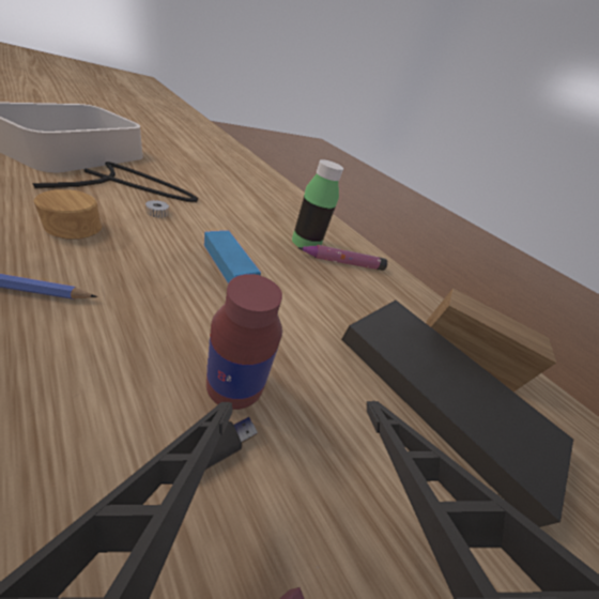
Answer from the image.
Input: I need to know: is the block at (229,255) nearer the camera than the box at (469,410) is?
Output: No.
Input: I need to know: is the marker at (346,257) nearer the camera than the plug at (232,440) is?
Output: No.
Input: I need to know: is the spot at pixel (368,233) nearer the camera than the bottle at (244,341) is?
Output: No.
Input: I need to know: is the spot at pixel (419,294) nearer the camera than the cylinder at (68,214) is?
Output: No.
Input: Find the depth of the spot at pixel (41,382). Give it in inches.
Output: 6.7 in.
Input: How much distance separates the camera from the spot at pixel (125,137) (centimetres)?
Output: 41.7 cm.
